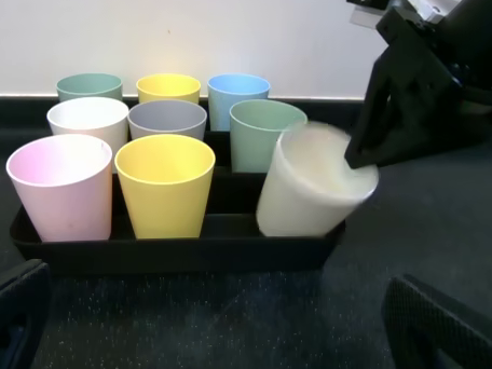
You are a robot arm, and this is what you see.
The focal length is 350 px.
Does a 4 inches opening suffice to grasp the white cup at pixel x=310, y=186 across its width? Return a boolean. True
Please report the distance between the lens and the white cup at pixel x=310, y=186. 9.7 inches
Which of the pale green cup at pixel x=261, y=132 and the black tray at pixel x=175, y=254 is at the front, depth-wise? The black tray
